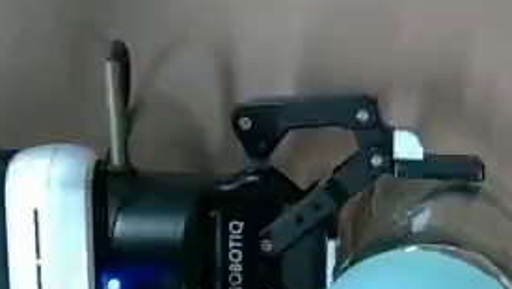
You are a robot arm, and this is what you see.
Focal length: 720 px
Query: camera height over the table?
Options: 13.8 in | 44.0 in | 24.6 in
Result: 13.8 in
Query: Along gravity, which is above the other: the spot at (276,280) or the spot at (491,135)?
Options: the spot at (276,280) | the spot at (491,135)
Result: the spot at (276,280)
